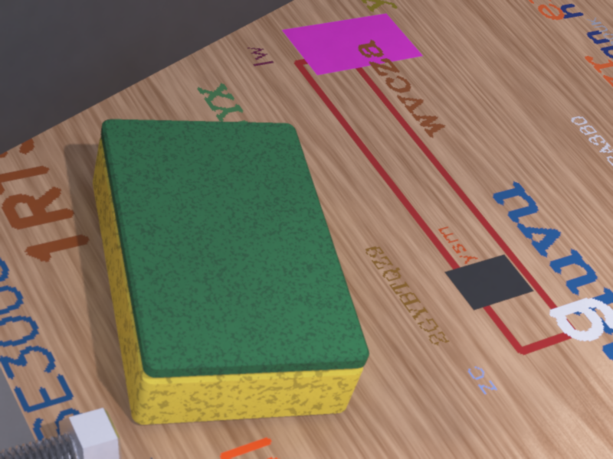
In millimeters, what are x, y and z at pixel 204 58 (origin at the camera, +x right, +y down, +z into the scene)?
(-41, -69, 499)

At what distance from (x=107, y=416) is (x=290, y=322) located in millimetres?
62

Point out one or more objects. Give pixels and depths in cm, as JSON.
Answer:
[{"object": "sponge", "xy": [223, 273], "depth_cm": 37.9}]

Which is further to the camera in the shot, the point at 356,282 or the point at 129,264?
the point at 356,282

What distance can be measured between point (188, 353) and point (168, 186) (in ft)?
0.22

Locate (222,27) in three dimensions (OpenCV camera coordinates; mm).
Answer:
(-34, -82, 506)

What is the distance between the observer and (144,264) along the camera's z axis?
1.227ft

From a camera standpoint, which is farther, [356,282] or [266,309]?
[356,282]

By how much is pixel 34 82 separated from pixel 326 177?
0.11 metres

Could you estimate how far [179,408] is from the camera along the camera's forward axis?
0.37m

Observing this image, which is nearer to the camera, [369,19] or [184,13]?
[184,13]

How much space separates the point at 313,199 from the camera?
412 millimetres

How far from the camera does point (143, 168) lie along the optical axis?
403 millimetres

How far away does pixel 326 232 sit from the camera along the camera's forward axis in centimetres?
40.2

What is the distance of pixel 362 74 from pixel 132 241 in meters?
0.17

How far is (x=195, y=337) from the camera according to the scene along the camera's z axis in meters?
0.36

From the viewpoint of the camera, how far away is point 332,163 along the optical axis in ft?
1.55

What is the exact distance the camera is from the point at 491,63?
544 millimetres
